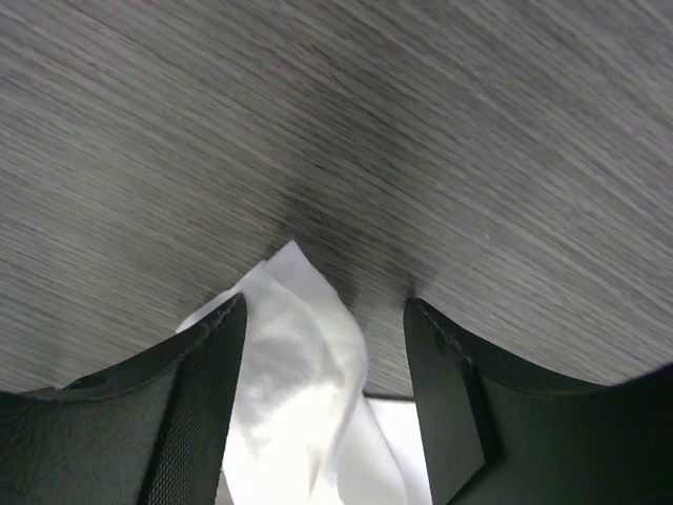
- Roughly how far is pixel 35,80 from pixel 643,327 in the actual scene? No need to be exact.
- 22 centimetres.
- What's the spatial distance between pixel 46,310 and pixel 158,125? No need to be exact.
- 9 centimetres.
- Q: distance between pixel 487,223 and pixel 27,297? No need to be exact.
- 17 centimetres.
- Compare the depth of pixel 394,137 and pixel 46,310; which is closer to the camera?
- Pixel 394,137.
